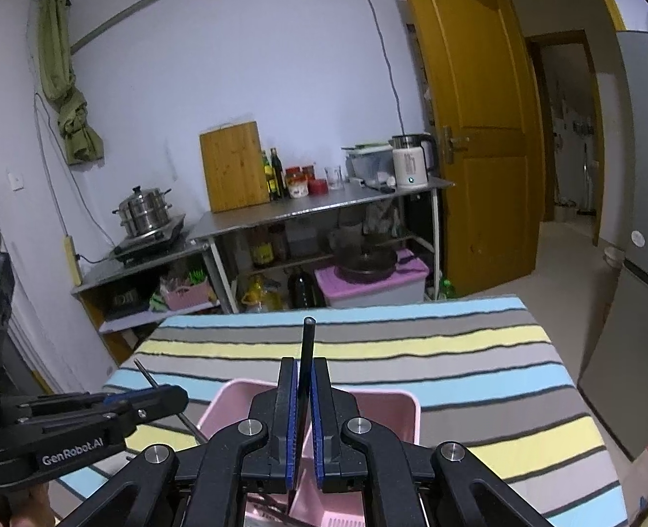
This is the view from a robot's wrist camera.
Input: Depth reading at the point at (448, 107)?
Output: The point at (448, 107) sits about 126 cm away.
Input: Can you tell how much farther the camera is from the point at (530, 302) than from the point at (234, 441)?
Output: About 143 cm further away.
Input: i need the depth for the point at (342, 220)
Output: The camera is 166 cm from the point at (342, 220).
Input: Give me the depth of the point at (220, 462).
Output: The point at (220, 462) sits about 6 cm away.
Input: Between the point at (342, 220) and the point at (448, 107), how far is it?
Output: approx 85 cm
